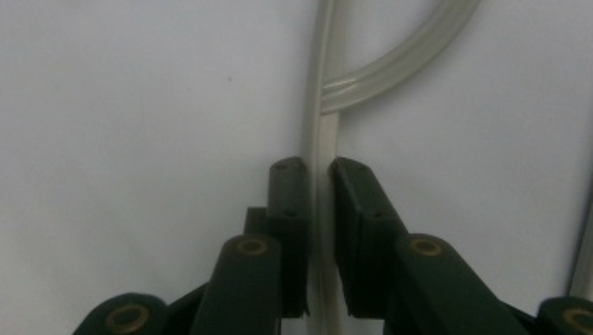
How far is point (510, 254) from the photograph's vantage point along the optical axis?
11.3cm

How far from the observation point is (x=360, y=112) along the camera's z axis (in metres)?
0.094

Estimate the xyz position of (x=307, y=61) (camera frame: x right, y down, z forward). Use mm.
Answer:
(3, -34, 118)

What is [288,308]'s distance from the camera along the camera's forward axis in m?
0.073

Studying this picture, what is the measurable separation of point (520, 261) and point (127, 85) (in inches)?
5.28

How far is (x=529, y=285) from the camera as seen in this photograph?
4.41 inches

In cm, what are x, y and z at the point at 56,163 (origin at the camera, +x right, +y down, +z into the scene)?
(-7.8, -0.1, 11.6)

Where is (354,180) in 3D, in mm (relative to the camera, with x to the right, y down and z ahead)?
(13, 3, 82)

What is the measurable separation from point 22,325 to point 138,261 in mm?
42

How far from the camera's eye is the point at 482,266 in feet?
0.368

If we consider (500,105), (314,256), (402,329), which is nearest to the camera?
(402,329)

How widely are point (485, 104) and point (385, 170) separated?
1.42 inches

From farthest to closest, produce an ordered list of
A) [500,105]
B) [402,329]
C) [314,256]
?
[500,105] > [314,256] > [402,329]

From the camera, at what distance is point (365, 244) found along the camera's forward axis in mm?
70

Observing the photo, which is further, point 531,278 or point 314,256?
point 531,278

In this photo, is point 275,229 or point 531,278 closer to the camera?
point 275,229

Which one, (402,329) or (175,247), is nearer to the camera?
(402,329)

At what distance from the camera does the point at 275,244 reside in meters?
0.066

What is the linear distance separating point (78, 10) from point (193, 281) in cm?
9.8

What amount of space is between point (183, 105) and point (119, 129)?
22 mm

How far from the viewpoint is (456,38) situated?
0.095 m

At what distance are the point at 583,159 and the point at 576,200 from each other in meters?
0.013

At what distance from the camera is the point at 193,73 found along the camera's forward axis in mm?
118
